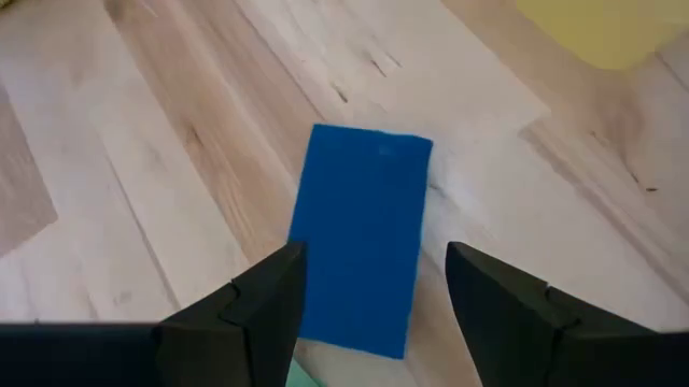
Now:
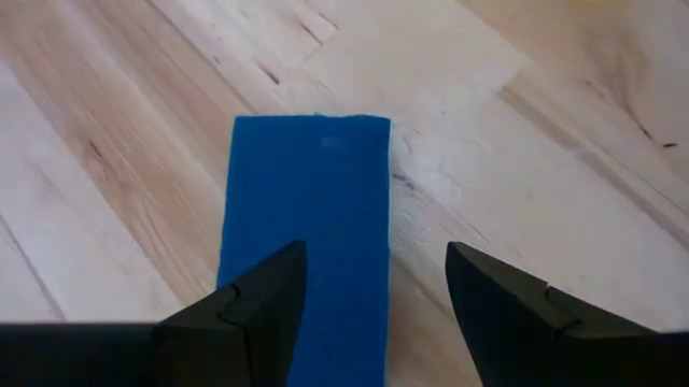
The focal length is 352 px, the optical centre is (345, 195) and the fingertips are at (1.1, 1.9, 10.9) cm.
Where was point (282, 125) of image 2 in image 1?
[349, 135]
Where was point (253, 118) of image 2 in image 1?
[328, 127]
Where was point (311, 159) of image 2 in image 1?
[369, 164]
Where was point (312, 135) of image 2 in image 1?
[371, 147]
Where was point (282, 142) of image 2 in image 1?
[348, 148]
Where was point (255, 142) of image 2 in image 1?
[327, 146]
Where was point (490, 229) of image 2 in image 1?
[501, 236]
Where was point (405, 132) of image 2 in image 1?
[443, 152]
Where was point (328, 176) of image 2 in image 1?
[381, 178]
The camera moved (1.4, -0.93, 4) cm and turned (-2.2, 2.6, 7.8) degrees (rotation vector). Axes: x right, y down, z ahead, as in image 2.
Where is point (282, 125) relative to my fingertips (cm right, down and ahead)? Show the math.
Same point in image 1: (349, 135)
Lens distortion: small
With the camera's turn undone = (349, 135) rotated by (2.2, -2.6, -7.8) degrees = (324, 122)
Shift in x = 324 − 282 = 42 px
Pixels from centre = 324 − 345 = -21 px
Depth = (focal length × move right − pixels from centre × move ahead) ÷ shift = (352 × 1.4 − (-21) × 4) ÷ 42 = (492.8 − (-84)) ÷ 42 = 576.8 ÷ 42 = 13.7 cm
Right of the camera = (x − centre x) × depth ÷ focal length = (282 − 345) × 13.7 ÷ 352 = -2.5 cm
Down from the camera = (y − centre y) × depth ÷ focal length = (125 − 195) × 13.7 ÷ 352 = -2.7 cm
From the fingertips = (right, down, depth) − fingertips = (-2.5, -2.7, 13.7) − (1.1, 1.9, 10.9) = (-3.6, -4.6, 2.8) cm
Between the fingers? no
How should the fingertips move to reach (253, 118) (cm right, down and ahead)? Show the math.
Same point in image 1: (328, 127)
Lens distortion: small
With the camera's turn undone = (328, 127) rotated by (2.2, -2.6, -7.8) degrees = (302, 117)
Shift in x = 302 − 253 = 49 px
Pixels from centre = 302 − 345 = -43 px
Depth = (focal length × move right − pixels from centre × move ahead) ÷ shift = (352 × 1.4 − (-43) × 4) ÷ 49 = (492.8 − (-172)) ÷ 49 = 664.8 ÷ 49 = 13.6 cm
Right of the camera = (x − centre x) × depth ÷ focal length = (253 − 345) × 13.6 ÷ 352 = -3.6 cm
Down from the camera = (y − centre y) × depth ÷ focal length = (118 − 195) × 13.6 ÷ 352 = -3.0 cm
From the fingertips = (right, down, depth) − fingertips = (-3.6, -3.0, 13.6) − (1.1, 1.9, 10.9) = (-4.7, -4.9, 2.7) cm
Between the fingers? no
